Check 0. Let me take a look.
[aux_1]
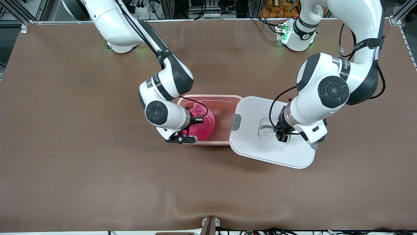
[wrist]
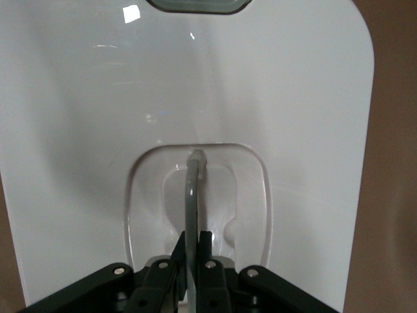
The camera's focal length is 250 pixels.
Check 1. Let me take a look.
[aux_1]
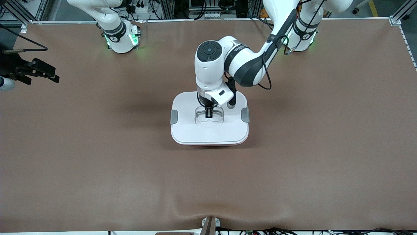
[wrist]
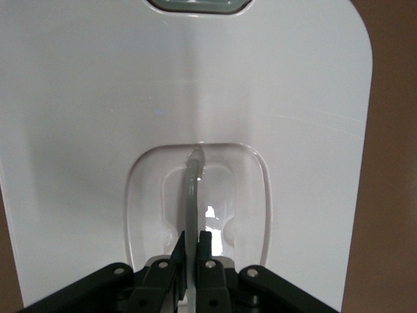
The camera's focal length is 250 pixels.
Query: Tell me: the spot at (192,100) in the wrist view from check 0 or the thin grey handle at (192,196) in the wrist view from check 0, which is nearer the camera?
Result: The thin grey handle at (192,196) in the wrist view from check 0, it seems.
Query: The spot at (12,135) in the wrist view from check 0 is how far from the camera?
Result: It's about 143 mm away.
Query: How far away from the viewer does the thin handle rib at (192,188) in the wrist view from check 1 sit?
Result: The depth is 176 mm.
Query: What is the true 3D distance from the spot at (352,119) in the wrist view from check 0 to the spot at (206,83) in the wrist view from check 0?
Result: I get 111 mm.
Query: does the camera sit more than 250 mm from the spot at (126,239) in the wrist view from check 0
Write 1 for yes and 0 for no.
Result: 0
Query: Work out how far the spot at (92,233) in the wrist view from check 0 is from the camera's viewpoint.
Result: It's 162 mm away.
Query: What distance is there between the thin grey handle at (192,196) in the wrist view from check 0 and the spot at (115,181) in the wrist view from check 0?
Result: Around 73 mm.
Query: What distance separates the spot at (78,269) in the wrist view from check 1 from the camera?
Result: Close to 208 mm.
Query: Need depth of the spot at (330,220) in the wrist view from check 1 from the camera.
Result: 242 mm from the camera.
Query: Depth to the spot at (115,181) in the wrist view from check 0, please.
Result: The depth is 167 mm.
